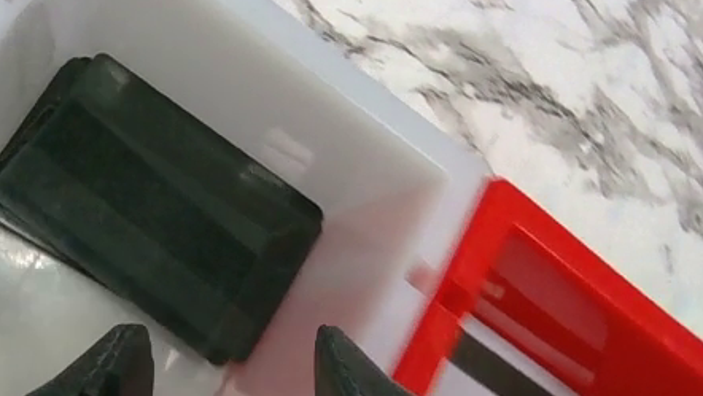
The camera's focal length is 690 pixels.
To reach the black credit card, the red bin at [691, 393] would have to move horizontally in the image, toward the left.
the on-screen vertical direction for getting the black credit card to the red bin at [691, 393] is down
